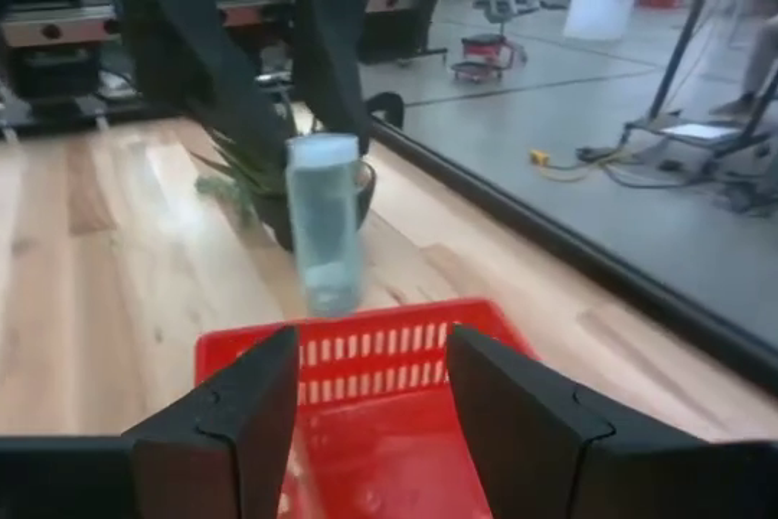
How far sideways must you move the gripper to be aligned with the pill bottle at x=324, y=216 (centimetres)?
1.2 left
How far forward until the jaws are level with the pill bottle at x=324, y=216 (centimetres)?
5.7
